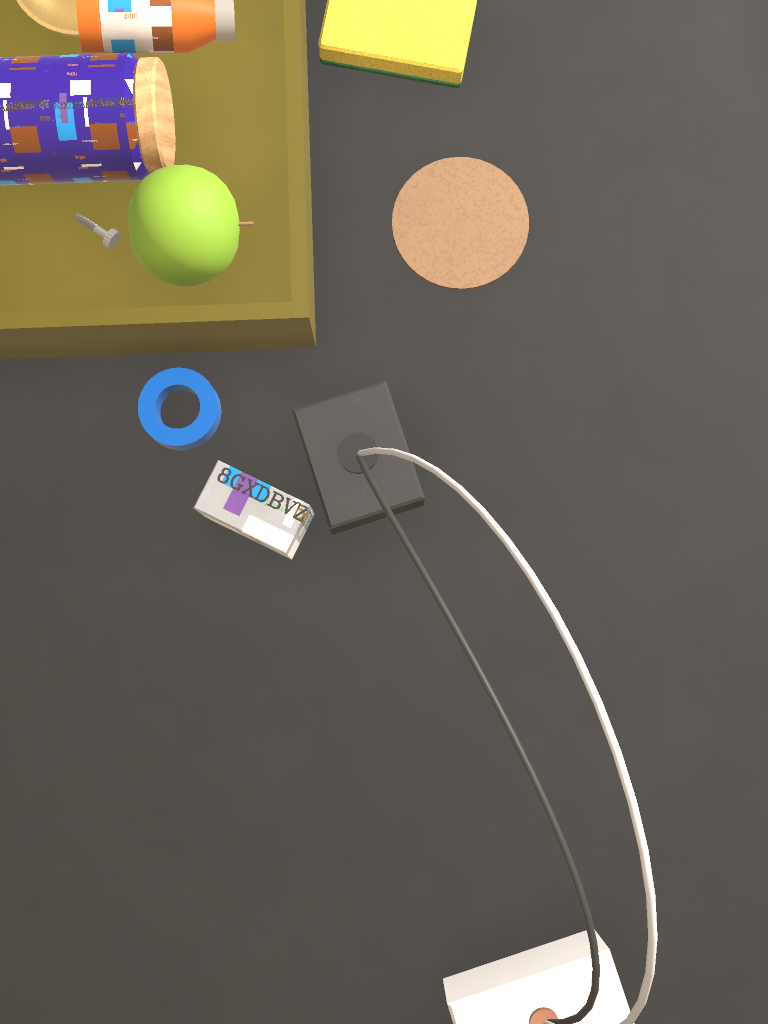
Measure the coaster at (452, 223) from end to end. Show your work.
Real size: about 10.0 cm
Endpoints: (392, 223), (528, 223)
Size in pixels = 528 - 392 = 136 px
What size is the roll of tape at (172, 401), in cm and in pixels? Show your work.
Real size: about 6.0 cm
Endpoints: (150, 379), (209, 438)
Size in pixels = sqrt((209 - 150)^2 + (438 - 379)^2) = 83 px
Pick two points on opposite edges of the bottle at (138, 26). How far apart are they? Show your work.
Real size: about 10.4 cm
Endpoints: (78, 26), (234, 26)
Size in pixels = 234 - 78 = 156 px
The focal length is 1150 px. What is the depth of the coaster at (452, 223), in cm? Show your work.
Depth = focal length * real size / size in pixels = 1150 * 10.0 / 136 = 84.6 cm
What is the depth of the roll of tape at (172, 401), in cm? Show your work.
Depth = focal length * real size / size in pixels = 1150 * 6.0 / 83 = 83.1 cm
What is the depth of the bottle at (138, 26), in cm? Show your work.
Depth = focal length * real size / size in pixels = 1150 * 10.4 / 156 = 76.7 cm
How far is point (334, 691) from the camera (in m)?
0.805
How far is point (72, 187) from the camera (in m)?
0.849
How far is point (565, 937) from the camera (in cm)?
78.1
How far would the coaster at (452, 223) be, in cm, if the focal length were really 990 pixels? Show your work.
Depth = focal length * real size / size in pixels = 990 * 10.0 / 136 = 72.8 cm
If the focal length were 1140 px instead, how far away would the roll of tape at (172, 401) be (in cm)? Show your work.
Depth = focal length * real size / size in pixels = 1140 * 6.0 / 83 = 82.4 cm
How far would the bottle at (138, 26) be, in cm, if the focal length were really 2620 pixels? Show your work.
Depth = focal length * real size / size in pixels = 2620 * 10.4 / 156 = 174.7 cm
